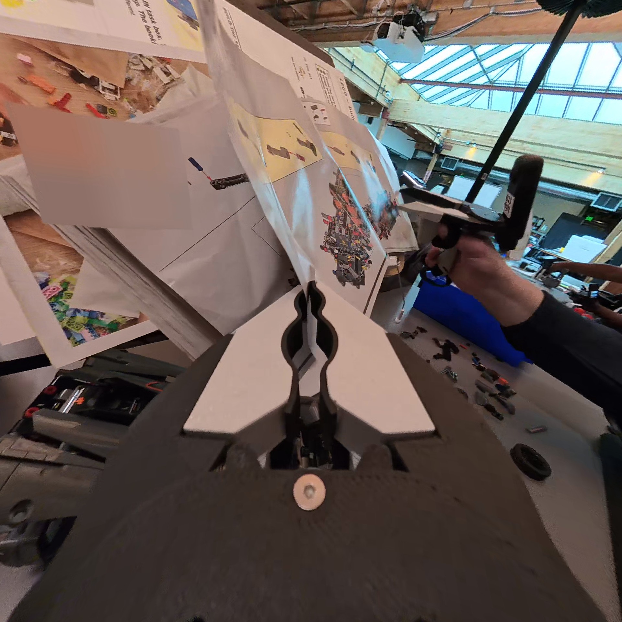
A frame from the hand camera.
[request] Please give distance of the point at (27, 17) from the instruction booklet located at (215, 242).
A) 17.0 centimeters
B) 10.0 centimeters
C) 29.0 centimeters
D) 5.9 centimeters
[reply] A) 17.0 centimeters
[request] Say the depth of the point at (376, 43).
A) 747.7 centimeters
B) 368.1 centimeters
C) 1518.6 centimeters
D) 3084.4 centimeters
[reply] B) 368.1 centimeters
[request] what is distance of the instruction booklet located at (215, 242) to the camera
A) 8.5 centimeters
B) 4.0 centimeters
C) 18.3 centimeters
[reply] C) 18.3 centimeters
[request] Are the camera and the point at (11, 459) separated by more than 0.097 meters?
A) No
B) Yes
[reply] B) Yes
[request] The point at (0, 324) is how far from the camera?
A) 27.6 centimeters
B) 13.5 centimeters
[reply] B) 13.5 centimeters
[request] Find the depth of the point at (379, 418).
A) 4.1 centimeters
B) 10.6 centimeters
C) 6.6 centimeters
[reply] C) 6.6 centimeters
